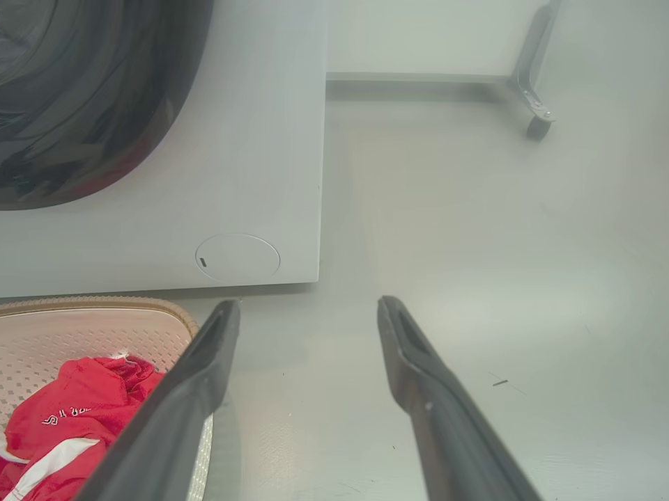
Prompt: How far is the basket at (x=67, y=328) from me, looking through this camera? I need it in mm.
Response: about 364 millimeters

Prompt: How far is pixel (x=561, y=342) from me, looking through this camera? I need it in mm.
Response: about 438 millimeters

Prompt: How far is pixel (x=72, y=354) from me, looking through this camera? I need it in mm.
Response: about 382 millimeters

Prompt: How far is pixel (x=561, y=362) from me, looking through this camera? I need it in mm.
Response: about 422 millimeters

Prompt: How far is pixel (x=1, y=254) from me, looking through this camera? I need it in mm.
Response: about 401 millimeters

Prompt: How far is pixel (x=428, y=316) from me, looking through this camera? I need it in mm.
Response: about 492 millimeters

